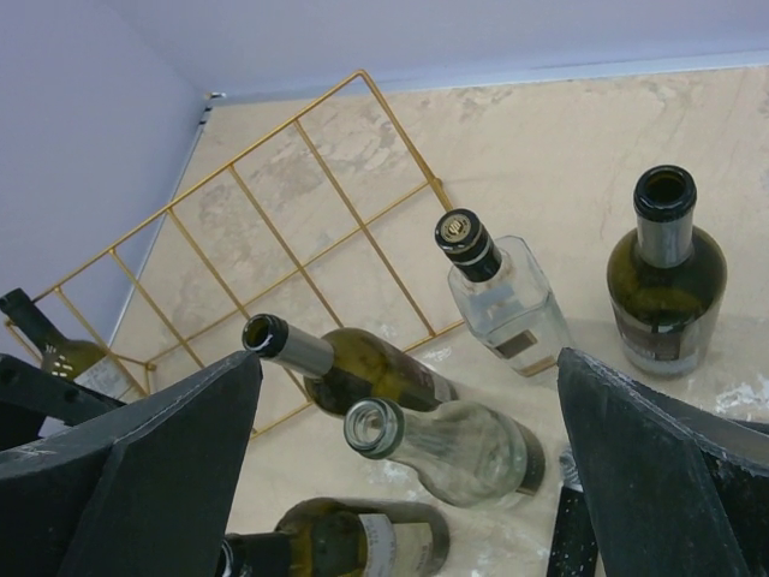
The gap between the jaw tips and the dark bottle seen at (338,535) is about 256 mm.
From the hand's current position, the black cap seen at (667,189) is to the right.
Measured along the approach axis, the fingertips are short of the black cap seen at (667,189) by 135 mm.
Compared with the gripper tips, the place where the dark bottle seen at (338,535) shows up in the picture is lower.
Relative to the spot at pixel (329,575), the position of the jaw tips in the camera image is higher.
